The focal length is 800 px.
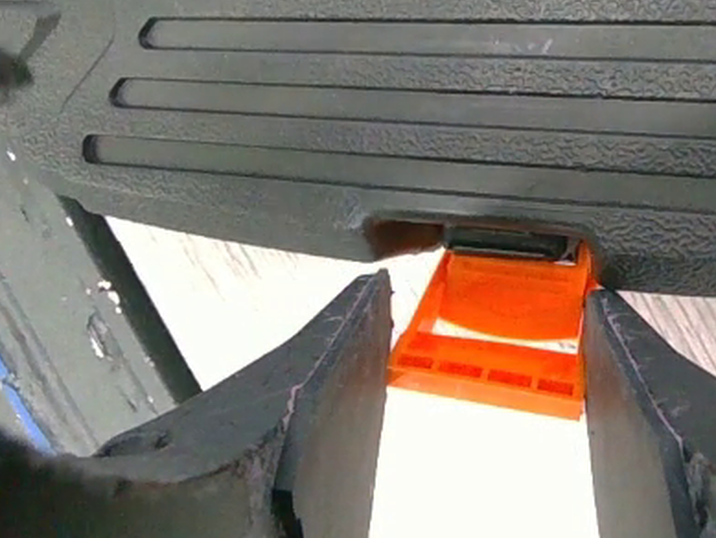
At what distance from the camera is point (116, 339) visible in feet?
0.92

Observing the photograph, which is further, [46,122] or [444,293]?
[46,122]

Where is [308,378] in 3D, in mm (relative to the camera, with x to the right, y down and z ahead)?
(-5, 13, 99)

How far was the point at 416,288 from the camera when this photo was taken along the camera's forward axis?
0.734 ft

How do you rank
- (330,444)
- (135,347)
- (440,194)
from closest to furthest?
(330,444) < (440,194) < (135,347)

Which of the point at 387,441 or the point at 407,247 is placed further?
the point at 387,441

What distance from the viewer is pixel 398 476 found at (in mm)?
243

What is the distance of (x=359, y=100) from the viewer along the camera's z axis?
14.4 cm

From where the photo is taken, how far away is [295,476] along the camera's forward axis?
78 millimetres

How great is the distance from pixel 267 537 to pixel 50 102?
13.4 centimetres

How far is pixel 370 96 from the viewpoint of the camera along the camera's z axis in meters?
0.14

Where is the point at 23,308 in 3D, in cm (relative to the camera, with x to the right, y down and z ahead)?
(-11.1, 1.3, 29.4)

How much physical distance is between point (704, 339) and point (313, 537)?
0.453ft

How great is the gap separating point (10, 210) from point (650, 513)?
0.26 m

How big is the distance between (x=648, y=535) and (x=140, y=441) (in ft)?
0.16

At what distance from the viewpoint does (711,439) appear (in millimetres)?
73

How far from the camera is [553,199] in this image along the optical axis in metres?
0.13

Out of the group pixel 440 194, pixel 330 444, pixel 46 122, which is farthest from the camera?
pixel 46 122

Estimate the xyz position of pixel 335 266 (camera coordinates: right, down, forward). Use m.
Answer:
(-0.005, -0.001, 0.235)

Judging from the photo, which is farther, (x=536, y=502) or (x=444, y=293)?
(x=536, y=502)

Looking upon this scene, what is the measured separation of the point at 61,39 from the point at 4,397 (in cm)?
17.3

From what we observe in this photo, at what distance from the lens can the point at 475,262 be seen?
5.75 inches

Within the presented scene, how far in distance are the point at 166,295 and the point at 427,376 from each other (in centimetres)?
14.4
